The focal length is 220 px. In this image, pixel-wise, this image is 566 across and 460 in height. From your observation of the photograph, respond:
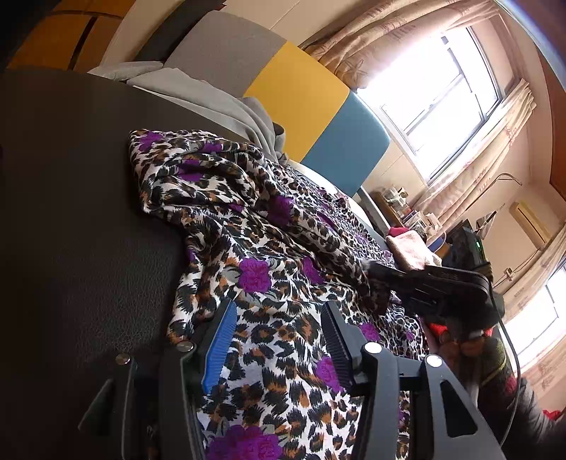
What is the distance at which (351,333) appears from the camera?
3.44 inches

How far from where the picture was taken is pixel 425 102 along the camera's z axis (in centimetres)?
104.7

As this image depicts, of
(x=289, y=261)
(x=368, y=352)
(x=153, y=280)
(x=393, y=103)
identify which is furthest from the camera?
(x=393, y=103)

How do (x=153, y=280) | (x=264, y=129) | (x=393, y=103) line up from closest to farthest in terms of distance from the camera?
(x=153, y=280) < (x=264, y=129) < (x=393, y=103)

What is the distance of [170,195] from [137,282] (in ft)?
0.215

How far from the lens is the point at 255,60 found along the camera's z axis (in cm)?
61.9

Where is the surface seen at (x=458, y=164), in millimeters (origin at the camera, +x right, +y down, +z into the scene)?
(1504, -685, 1272)

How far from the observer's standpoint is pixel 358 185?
1.087 metres

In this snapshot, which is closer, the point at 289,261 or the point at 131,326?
the point at 131,326

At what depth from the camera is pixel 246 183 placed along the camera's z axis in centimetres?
18.7

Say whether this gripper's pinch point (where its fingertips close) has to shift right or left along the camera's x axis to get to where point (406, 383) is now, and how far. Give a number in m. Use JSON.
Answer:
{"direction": "right", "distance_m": 0.049}

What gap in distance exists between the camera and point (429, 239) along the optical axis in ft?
4.730

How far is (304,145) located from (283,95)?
0.794 feet

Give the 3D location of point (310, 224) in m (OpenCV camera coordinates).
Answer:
(0.030, -0.021, 0.204)

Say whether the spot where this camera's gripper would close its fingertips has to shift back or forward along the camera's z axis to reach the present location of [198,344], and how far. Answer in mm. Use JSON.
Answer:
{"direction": "back", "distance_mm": 53}

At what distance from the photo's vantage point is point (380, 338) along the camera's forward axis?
0.675ft

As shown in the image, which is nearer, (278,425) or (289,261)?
(278,425)

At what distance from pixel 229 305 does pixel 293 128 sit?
0.891 m

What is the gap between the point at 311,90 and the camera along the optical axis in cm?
73.8

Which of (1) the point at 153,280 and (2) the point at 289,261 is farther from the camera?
(2) the point at 289,261

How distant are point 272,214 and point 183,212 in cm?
8.6

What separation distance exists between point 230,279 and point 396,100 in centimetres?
157.3

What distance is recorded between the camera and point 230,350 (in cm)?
10.8

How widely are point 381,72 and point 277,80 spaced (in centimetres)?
55.4

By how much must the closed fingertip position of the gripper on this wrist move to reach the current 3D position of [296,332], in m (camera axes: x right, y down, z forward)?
(0.013, 0.022, 0.007)

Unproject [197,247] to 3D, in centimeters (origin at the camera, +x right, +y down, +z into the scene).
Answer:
(-5.3, 0.1, 13.8)

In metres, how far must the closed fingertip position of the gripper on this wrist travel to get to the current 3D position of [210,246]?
0.057
